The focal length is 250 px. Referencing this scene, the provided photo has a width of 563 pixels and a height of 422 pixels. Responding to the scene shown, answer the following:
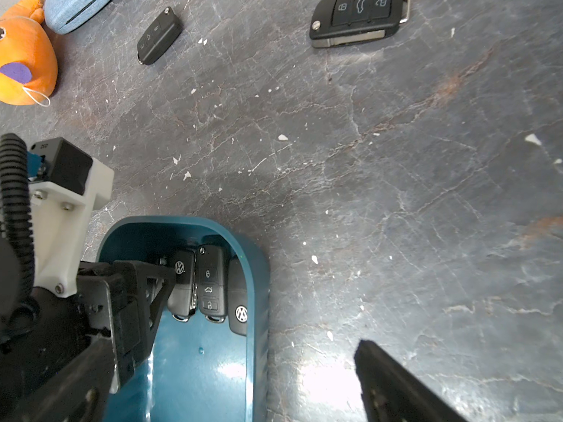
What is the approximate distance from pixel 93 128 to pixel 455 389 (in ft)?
1.50

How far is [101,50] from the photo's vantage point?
0.32m

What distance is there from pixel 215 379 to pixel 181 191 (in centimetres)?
18.1

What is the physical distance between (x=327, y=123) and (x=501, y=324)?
0.17 m

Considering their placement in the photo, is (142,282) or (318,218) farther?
(318,218)

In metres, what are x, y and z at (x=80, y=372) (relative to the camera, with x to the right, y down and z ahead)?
(-0.060, 0.045, 0.066)

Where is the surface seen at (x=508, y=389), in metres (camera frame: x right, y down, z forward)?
(0.135, 0.101, 0.180)

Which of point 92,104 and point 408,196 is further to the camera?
point 92,104

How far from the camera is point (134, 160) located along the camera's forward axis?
0.29m

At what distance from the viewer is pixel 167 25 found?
0.26 metres

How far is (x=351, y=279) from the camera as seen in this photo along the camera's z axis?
0.687ft

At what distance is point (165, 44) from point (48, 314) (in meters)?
0.28

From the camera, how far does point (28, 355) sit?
0.10 metres

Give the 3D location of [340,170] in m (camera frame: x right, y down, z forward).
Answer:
(0.046, -0.032, 0.217)

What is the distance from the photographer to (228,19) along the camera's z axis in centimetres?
25.9

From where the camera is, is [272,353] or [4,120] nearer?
[272,353]

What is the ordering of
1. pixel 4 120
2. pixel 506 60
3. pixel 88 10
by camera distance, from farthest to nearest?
pixel 4 120 > pixel 88 10 > pixel 506 60

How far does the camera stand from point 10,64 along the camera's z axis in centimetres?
27.4

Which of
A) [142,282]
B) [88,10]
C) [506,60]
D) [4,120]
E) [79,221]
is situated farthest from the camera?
[4,120]

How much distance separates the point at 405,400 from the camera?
0.08m

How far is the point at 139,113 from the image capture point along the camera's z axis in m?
0.29

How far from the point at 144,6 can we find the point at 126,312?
358 mm
